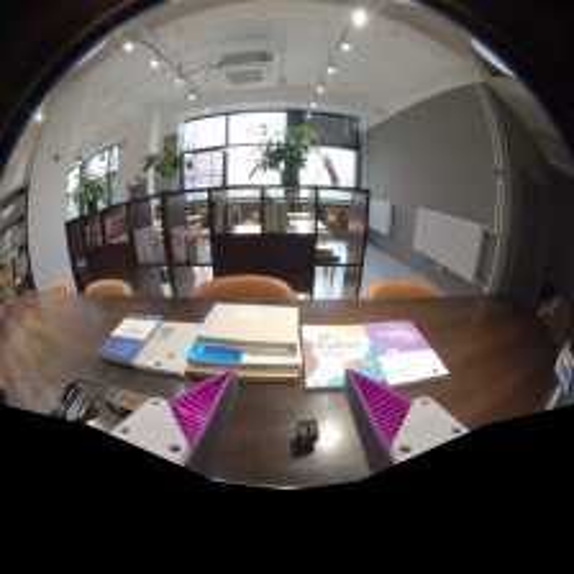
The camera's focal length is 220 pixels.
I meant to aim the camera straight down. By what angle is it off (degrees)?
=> 66°.
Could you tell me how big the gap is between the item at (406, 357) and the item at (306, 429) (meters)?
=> 0.220 metres.
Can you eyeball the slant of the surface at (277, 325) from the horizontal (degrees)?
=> 1°.
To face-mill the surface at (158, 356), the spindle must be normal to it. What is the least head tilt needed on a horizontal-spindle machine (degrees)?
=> 90°.
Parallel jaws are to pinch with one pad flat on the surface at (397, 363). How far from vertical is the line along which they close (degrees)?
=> 1°.
